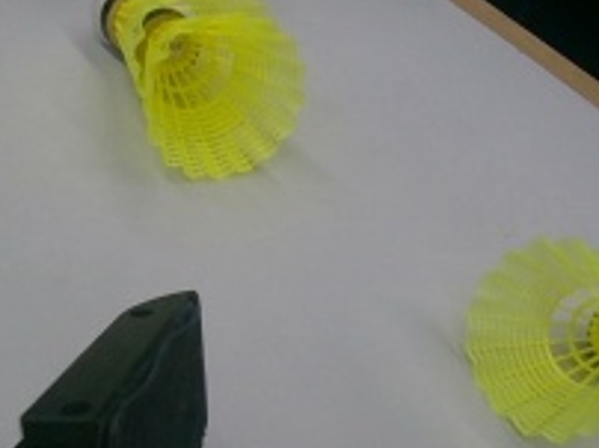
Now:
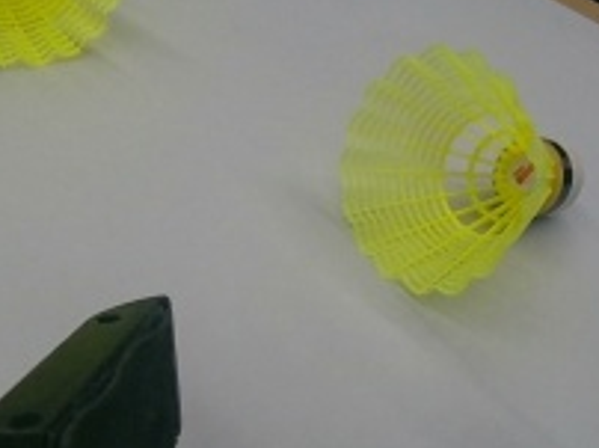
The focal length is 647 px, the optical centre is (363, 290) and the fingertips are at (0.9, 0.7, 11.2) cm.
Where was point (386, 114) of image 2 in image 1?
[514, 274]
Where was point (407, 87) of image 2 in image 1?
[536, 257]
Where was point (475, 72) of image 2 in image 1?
[594, 254]
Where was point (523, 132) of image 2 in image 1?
out of view
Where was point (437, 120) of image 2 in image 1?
[553, 283]
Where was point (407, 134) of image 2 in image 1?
[526, 290]
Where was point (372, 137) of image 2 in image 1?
[498, 290]
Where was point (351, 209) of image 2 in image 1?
[472, 347]
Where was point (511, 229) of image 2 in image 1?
out of view
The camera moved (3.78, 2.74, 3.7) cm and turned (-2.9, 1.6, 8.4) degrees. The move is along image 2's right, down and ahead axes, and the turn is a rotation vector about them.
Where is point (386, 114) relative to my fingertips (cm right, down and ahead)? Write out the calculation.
In image 1: (514, 274)
Lens distortion: small
Corrected for the turn = (514, 274) rotated by (2.9, -1.6, -8.4) degrees = (489, 221)
Disparity in y = 221 − 114 = 107 px
Pixels from centre = 221 − 290 = -69 px
Depth = (focal length × move down − pixels from centre × move ahead) / disparity = (647 × 2.74 − (-69) × 3.7) / 107 = (1772.78 − (-255.3)) / 107 = 2028.08 / 107 = 19.0 cm
Right of the camera = (x − centre x) × depth / focal length = (386 − 363) × 19.0 / 647 = 0.7 cm
Down from the camera = (y − centre y) × depth / focal length = (114 − 290) × 19.0 / 647 = -5.2 cm
Offset = (right, down, depth) − fingertips = (0.7, -5.2, 19.0) − (0.9, 0.7, 11.2) = (-0.2, -5.9, 7.8) cm
Between the fingers? no
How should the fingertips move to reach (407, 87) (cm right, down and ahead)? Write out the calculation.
In image 1: (536, 257)
Lens distortion: small
Corrected for the turn = (536, 257) rotated by (2.9, -1.6, -8.4) degrees = (509, 201)
Disparity in y = 201 − 87 = 114 px
Pixels from centre = 201 − 290 = -89 px
Depth = (focal length × move down − pixels from centre × move ahead) / disparity = (647 × 2.74 − (-89) × 3.7) / 114 = (1772.78 − (-329.3)) / 114 = 2102.08 / 114 = 18.4 cm
Right of the camera = (x − centre x) × depth / focal length = (407 − 363) × 18.4 / 647 = 1.3 cm
Down from the camera = (y − centre y) × depth / focal length = (87 − 290) × 18.4 / 647 = -5.8 cm
Offset = (right, down, depth) − fingertips = (1.3, -5.8, 18.4) − (0.9, 0.7, 11.2) = (0.4, -6.5, 7.2) cm
Between the fingers? no
